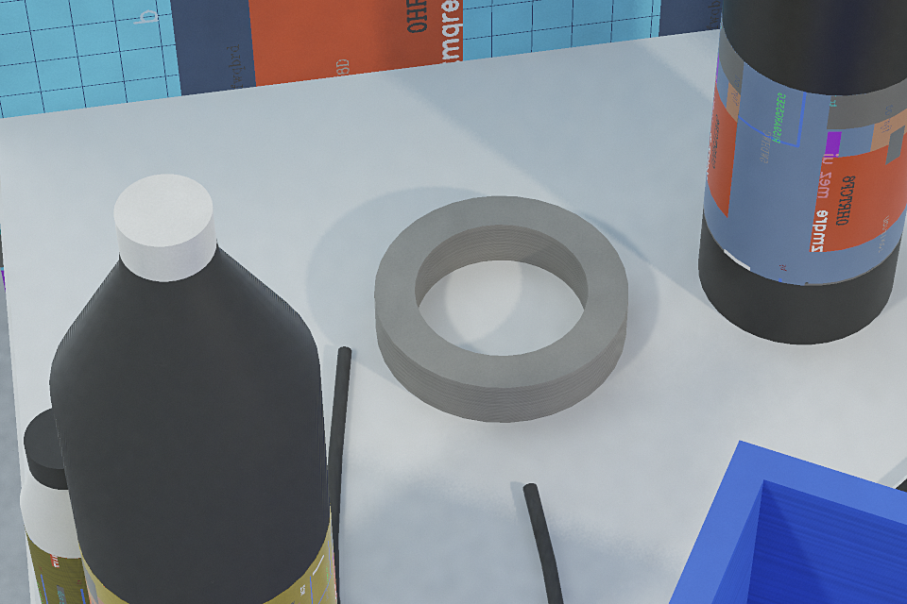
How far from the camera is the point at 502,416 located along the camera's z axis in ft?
3.749

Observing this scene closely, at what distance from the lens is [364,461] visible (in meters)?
1.132

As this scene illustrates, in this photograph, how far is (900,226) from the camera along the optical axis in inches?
45.25

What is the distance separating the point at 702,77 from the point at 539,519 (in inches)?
11.00

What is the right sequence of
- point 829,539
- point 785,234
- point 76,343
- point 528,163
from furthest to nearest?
point 528,163
point 785,234
point 829,539
point 76,343

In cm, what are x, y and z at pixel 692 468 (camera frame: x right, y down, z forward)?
(10.1, 7.1, 112.9)

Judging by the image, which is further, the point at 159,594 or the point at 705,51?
the point at 705,51

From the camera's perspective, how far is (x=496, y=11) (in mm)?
1270

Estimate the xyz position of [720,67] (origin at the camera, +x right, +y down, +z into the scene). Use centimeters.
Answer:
(11.0, -9.7, 109.7)

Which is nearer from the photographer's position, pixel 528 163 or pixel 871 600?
pixel 871 600

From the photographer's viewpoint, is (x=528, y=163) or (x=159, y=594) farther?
(x=528, y=163)

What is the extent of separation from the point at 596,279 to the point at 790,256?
0.089m

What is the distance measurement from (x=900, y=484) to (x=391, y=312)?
0.230m

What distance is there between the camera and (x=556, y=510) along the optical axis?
111.5cm

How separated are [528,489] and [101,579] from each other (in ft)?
0.855

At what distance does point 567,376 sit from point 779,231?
10.9 centimetres

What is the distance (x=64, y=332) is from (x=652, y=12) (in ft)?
1.076

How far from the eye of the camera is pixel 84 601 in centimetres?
103.6

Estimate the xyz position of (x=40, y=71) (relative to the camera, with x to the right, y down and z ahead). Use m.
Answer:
(-0.194, -0.108, 1.249)

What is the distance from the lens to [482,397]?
1134 mm

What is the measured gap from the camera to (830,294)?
1149 mm

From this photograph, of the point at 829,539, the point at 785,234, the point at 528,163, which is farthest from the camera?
the point at 528,163

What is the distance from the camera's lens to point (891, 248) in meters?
1.151
